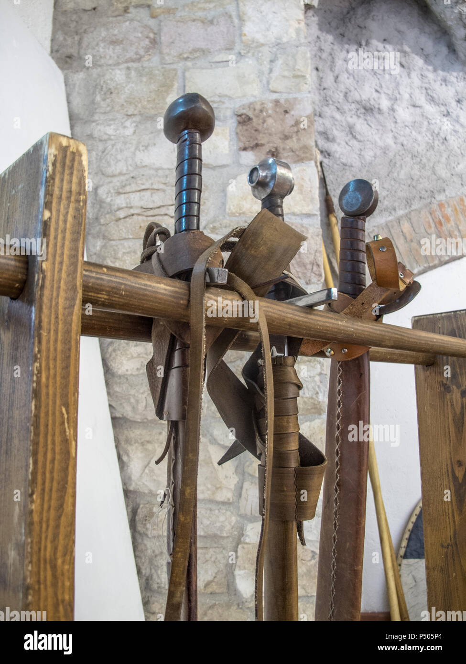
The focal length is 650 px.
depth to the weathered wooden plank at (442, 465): 1.072 meters
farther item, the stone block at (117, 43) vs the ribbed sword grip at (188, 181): the stone block
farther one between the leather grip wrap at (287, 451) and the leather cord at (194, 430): the leather grip wrap
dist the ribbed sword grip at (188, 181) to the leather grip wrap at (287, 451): 0.340 meters
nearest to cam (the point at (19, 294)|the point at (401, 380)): the point at (19, 294)
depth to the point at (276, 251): 0.751 meters
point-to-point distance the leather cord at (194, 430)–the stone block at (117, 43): 1.344 meters
